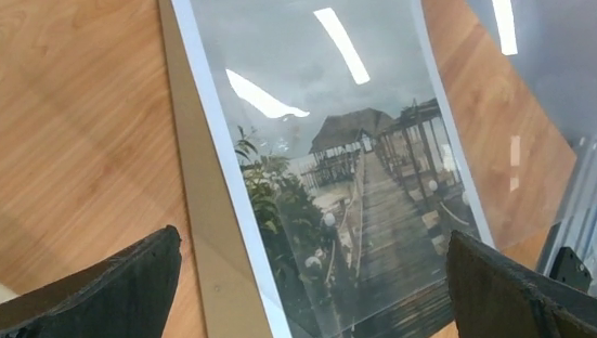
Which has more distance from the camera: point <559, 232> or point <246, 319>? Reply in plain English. That would be point <559, 232>.
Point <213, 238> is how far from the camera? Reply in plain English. About 376 mm from the camera.
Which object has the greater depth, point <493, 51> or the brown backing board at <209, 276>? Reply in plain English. Probably point <493, 51>.
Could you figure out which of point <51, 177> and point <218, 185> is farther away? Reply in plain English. Point <218, 185>.
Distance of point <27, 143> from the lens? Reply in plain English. Depth: 325 mm.
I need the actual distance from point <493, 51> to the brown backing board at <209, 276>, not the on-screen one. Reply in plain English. The distance is about 486 mm.
